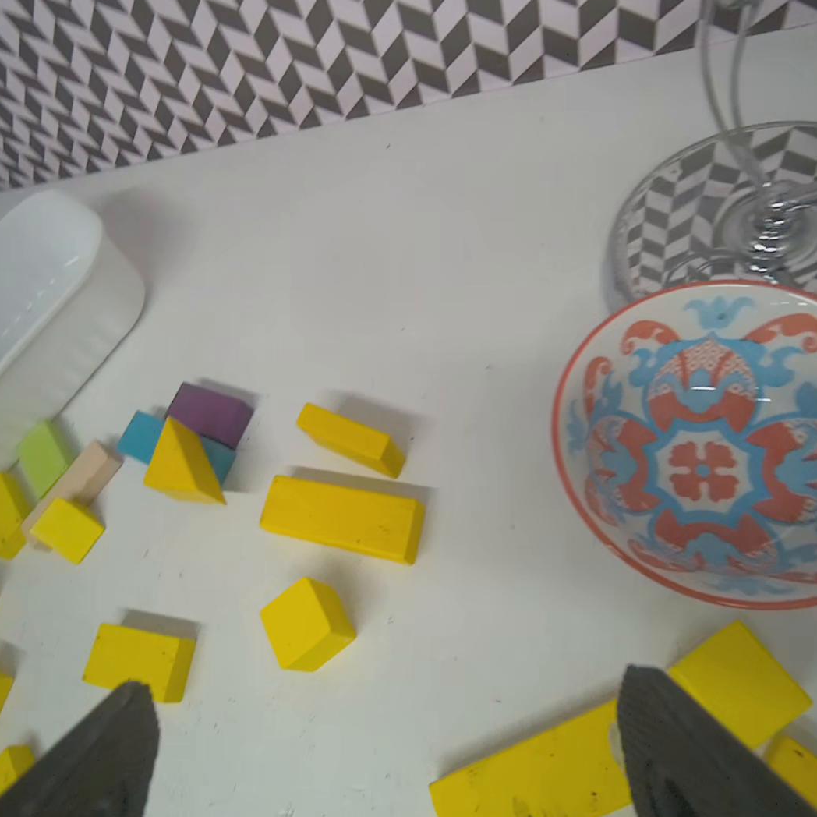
Is the gripper to the right or left of the yellow cube at pixel column 306, row 624 in the image?
Answer:
right
In the camera view, which horizontal direction from the gripper is the long yellow bar in?
Answer:
right
Imagine sliding the long yellow bar at pixel column 532, row 784 to where the patterned bowl at pixel column 750, row 447 is: how far left/right, up/down and forward/back does it go, by the camera's axes? A rough figure will do.
Answer:
right: 103mm, up: 121mm, forward: 23mm
So if the arm pushes the gripper 210mm forward, do the fingertips end up past the yellow cube at pixel column 306, row 624 or not? Answer yes or no.
Answer:
yes
The long yellow bar won't move. To reach it, does the yellow cube at pixel column 306, row 624 go up or down in the image?
Answer:
down
